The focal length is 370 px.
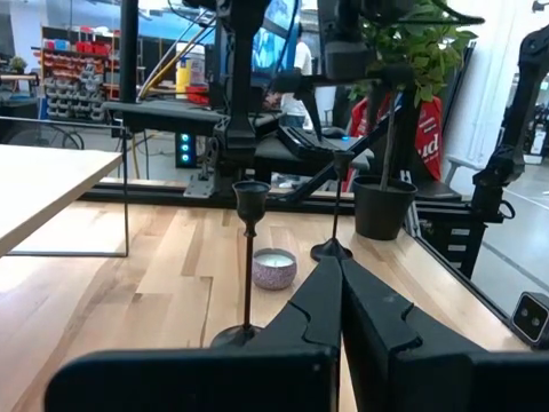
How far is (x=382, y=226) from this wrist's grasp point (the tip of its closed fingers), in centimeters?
74.5

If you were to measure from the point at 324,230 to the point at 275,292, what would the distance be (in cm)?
33.7

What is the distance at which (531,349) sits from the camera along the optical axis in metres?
0.482

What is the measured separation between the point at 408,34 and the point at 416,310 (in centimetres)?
69.3

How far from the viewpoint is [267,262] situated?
57.4cm

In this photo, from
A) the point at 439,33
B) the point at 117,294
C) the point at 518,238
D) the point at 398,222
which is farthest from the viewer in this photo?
the point at 518,238

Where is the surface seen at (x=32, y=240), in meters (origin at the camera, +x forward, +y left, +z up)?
(0.664, 0.409, -0.060)

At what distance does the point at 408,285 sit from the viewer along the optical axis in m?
0.629

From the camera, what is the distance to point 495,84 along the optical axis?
3098 millimetres

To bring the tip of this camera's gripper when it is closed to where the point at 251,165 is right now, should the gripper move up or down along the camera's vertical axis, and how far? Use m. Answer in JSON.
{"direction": "up", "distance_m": 0.105}

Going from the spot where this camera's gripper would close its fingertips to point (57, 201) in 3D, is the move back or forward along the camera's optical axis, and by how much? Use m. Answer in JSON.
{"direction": "forward", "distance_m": 0.244}

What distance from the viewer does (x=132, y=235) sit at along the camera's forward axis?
72.5cm

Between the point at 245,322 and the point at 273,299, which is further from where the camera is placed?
the point at 273,299

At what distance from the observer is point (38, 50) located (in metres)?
3.642

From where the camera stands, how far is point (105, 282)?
0.556m

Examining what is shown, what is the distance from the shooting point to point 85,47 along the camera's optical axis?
3571 millimetres

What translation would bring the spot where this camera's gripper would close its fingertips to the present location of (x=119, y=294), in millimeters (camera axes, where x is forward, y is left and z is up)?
(417, 231, -101)

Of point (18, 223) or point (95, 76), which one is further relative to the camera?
point (95, 76)

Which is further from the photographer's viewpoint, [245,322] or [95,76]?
[95,76]

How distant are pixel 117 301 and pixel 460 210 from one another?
91.3 cm

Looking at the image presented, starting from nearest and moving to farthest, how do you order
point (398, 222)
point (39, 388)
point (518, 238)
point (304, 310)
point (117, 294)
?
point (304, 310)
point (39, 388)
point (117, 294)
point (398, 222)
point (518, 238)

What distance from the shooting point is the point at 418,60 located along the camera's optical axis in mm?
664

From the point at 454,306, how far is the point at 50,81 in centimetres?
409.0

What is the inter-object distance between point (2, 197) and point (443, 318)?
1.825 ft

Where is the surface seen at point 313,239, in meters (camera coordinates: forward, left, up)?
(0.798, -0.087, -0.073)

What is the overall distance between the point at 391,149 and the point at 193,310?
50.2 centimetres

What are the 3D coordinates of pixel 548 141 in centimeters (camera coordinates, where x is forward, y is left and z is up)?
(433.1, -344.0, 81.5)
